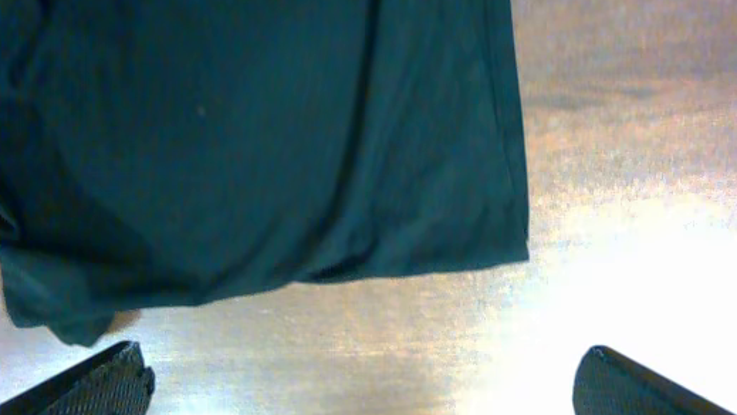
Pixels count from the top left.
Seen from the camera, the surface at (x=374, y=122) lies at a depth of 0.37m.
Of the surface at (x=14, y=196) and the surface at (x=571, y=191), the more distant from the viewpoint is the surface at (x=14, y=196).
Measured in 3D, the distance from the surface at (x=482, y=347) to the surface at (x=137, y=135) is 0.36m.
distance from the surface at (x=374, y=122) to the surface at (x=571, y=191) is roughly 0.16m
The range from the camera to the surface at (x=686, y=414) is 0.07m.
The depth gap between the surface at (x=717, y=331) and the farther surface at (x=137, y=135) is 0.09m.
